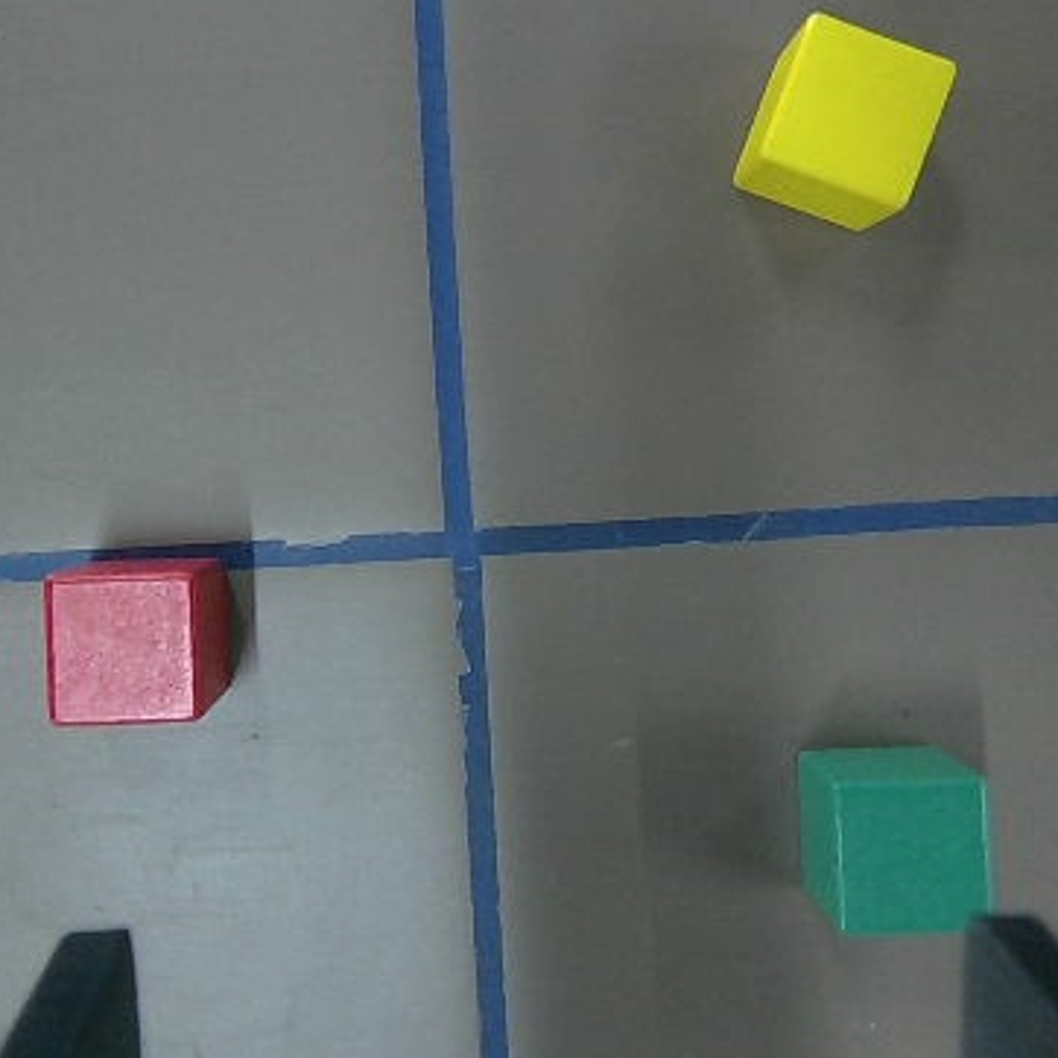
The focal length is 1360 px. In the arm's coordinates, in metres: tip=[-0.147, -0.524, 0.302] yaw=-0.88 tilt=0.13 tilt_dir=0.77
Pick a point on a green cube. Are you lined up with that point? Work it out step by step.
Green cube: at (898, 843)
Spot straight below the gripper: (489, 644)
Gap right in the picture ~ 0.127 m
Gap up in the picture ~ -0.060 m
Picture right, in the arm's axes = (cos(yaw), sin(yaw)) = (cos(-0.88), sin(-0.88)) = (0.637, -0.771)
Picture up, in the arm's axes = (-sin(yaw), cos(yaw)) = (0.771, 0.637)
Move = gap right * picture right + gap up * picture up = 0.127 * (0.637, -0.771) + (-0.060) * (0.771, 0.637) = (0.035, -0.136) m
Target = tip + move = (-0.147, -0.524) + (0.035, -0.136) = (-0.112, -0.660) m
Length of the move = sqrt(0.035**2 + (-0.136)**2) = 0.140 m
Lined up (within 0.02 m)? 0.140 >= 0.02, so no
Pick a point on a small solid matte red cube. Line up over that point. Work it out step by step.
Small solid matte red cube: at (138, 629)
Spot straight below the gripper: (489, 644)
Gap right in the picture ~ -0.111 m
Gap up in the picture ~ 0.013 m
Picture right, in the arm's axes = (cos(yaw), sin(yaw)) = (cos(-0.88), sin(-0.88)) = (0.637, -0.771)
Picture up, in the arm's axes = (-sin(yaw), cos(yaw)) = (0.771, 0.637)
Move = gap right * picture right + gap up * picture up = -0.111 * (0.637, -0.771) + 0.013 * (0.771, 0.637) = (-0.061, 0.094) m
Target = tip + move = (-0.147, -0.524) + (-0.061, 0.094) = (-0.208, -0.430) m
Length of the move = sqrt((-0.061)**2 + 0.094**2) = 0.112 m
Lined up already (within 0.02 m)? 0.112 >= 0.02, so no
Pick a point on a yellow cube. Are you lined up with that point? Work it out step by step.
Yellow cube: at (851, 103)
Spot straight below the gripper: (489, 644)
Gap right in the picture ~ 0.117 m
Gap up in the picture ~ 0.173 m
Picture right, in the arm's axes = (cos(yaw), sin(yaw)) = (cos(-0.88), sin(-0.88)) = (0.637, -0.771)
Picture up, in the arm's axes = (-sin(yaw), cos(yaw)) = (0.771, 0.637)
Move = gap right * picture right + gap up * picture up = 0.117 * (0.637, -0.771) + 0.173 * (0.771, 0.637) = (0.208, 0.020) m
Target = tip + move = (-0.147, -0.524) + (0.208, 0.020) = (0.061, -0.504) m
Length of the move = sqrt(0.208**2 + 0.020**2) = 0.209 m
Lined up (within 0.02 m)? 0.209 >= 0.02, so no
